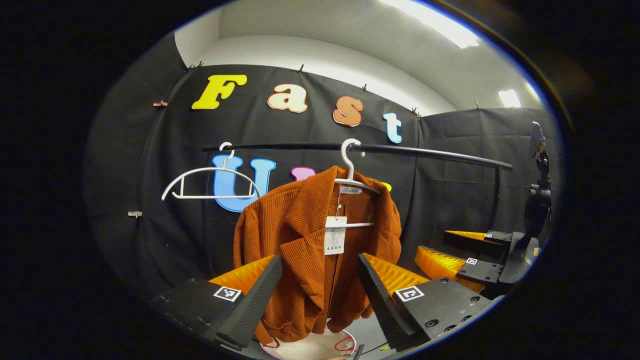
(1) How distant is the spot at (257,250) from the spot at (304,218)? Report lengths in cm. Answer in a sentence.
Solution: Going straight from the spot at (304,218) to the spot at (257,250) covers 9.8 centimetres.
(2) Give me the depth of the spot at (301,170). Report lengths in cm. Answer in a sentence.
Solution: The spot at (301,170) appears at a camera distance of 79.1 centimetres.
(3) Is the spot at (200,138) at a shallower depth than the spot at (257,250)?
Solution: no
